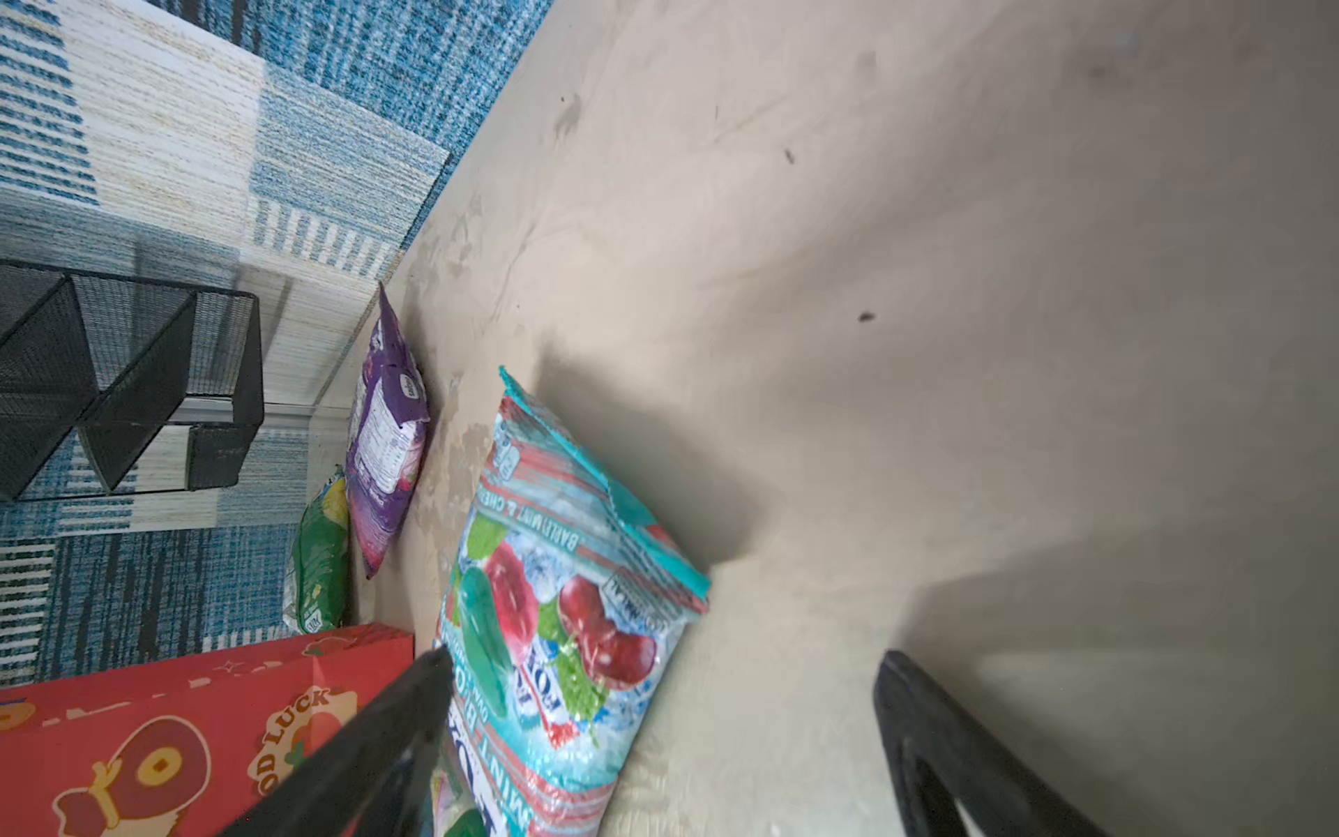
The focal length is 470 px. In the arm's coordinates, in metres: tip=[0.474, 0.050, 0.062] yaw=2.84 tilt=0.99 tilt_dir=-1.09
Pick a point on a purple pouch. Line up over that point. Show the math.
Purple pouch: at (388, 423)
Where the gripper would land: (774, 639)
Gap right in the image ≈ -0.271 m
Gap up in the image ≈ 0.080 m
Image right, in the arm's axes = (cos(yaw), sin(yaw)) = (cos(2.84), sin(2.84)) = (-0.955, 0.297)
Image up, in the arm's axes = (-sin(yaw), cos(yaw)) = (-0.297, -0.955)
Move = gap right × image right + gap up × image up = -0.271 × (-0.955, 0.297) + 0.080 × (-0.297, -0.955) = (0.235, -0.157) m
New position = tip + move = (0.474, 0.050) + (0.235, -0.157) = (0.709, -0.107) m
Distance to move = √(0.235² + (-0.157)²) = 0.283 m
Lined up before the move (within 0.02 m)? 0.283 ≥ 0.02, so no
